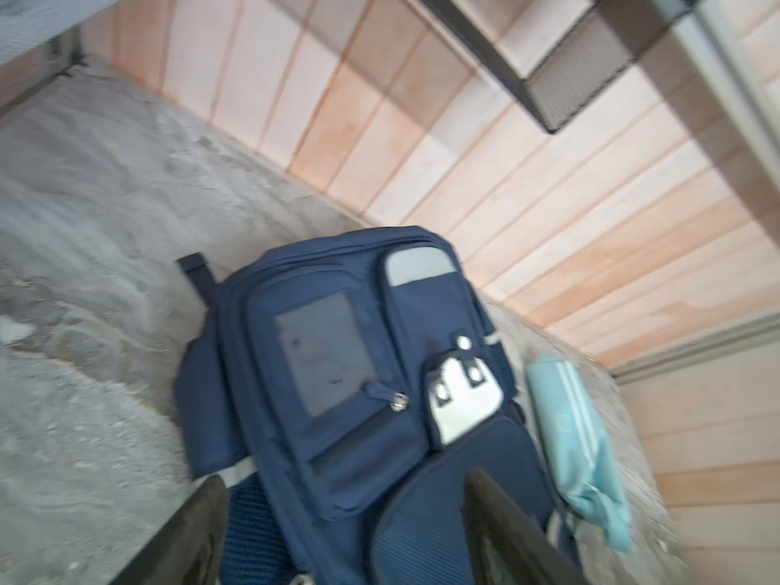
Which side of the strap at (193, 264) is the inner side, facing the zipper slider at (378, 391), in the image, left or right? Return JSON. -> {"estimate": "right"}
To give the zipper slider at (378, 391) more sideways clearance from the strap at (193, 264), which way should the zipper slider at (378, 391) be slid in the image, right or left? Return JSON. -> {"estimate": "right"}
